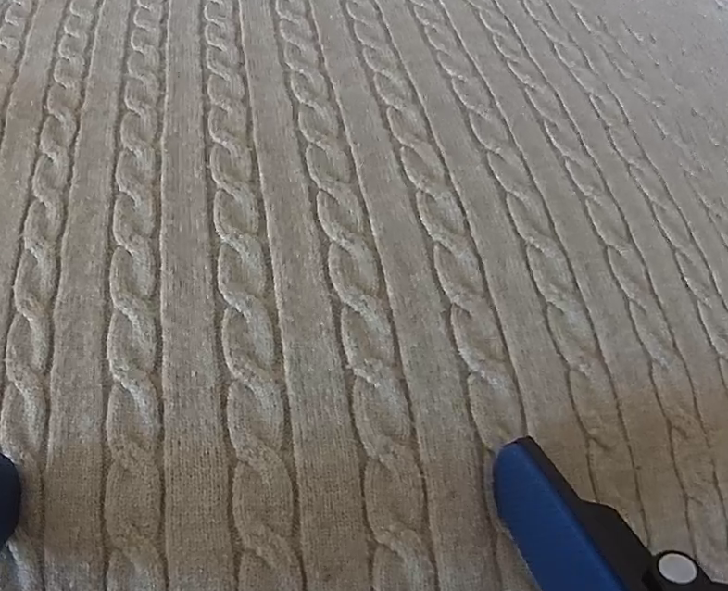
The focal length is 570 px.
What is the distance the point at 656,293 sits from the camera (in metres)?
0.149

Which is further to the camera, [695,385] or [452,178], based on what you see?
[452,178]

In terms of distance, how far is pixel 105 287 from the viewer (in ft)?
0.411

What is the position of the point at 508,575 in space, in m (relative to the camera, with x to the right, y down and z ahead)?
(0.031, 0.056, 0.104)

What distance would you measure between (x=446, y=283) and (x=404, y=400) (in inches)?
1.30

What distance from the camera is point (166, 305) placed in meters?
0.125

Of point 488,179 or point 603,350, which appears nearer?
point 603,350

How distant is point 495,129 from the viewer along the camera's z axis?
17.7 centimetres

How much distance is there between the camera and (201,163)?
0.493 feet

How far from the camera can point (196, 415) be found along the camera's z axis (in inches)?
4.41

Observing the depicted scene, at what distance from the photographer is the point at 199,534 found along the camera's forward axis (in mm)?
99

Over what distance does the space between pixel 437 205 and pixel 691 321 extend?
0.081 meters

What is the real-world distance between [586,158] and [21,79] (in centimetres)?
19.4

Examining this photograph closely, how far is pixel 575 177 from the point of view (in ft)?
0.554

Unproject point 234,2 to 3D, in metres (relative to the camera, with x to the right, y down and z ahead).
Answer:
(-0.048, -0.118, 0.205)

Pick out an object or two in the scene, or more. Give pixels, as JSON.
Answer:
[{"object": "beige cable-knit sweater", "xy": [259, 244]}]
